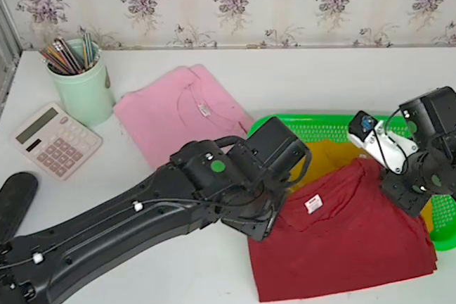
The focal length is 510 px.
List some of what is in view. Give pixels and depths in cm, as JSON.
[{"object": "coloured pencils bunch", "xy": [61, 58], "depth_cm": 102.5}]
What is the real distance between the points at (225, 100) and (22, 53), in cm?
51.2
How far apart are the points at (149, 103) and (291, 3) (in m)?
0.396
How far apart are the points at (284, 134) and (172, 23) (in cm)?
71.2
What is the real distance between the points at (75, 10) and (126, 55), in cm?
16.3
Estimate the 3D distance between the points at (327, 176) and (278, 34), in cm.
54.5
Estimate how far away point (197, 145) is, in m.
0.557
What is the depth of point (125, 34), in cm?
123.9
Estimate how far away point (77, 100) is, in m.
1.058
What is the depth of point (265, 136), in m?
0.594
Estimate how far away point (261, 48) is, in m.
1.268
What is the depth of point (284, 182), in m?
0.695
